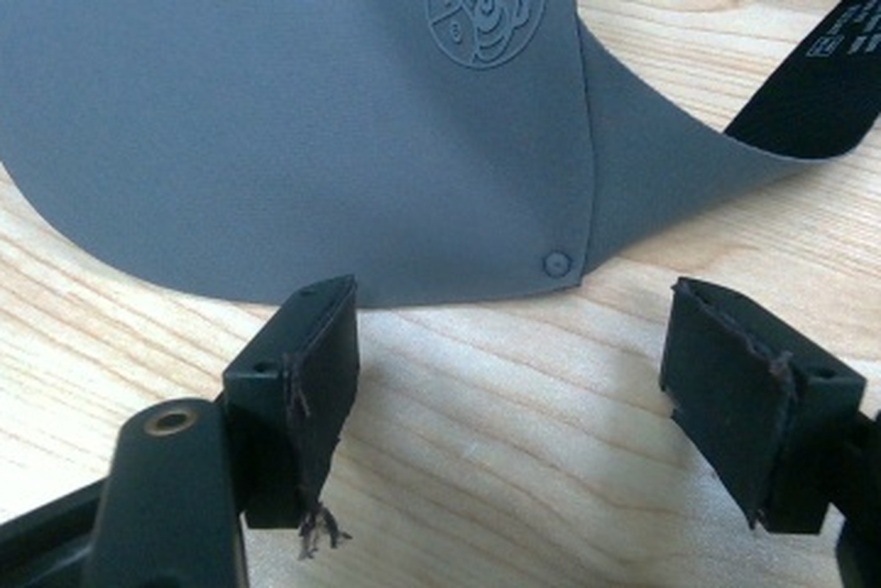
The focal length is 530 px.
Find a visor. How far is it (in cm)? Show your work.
Location: (309, 148)
Opposite edges: (1, 153), (845, 153)
Span in pixels = 845 - 1 = 844 px
Physical span ≈ 19.0 cm
Depth = focal length * physical span / span in pixels = 530 * 19.0 / 844 = 11.9 cm
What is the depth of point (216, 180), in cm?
11.3
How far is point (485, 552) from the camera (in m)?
0.094
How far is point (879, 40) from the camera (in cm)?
14.1
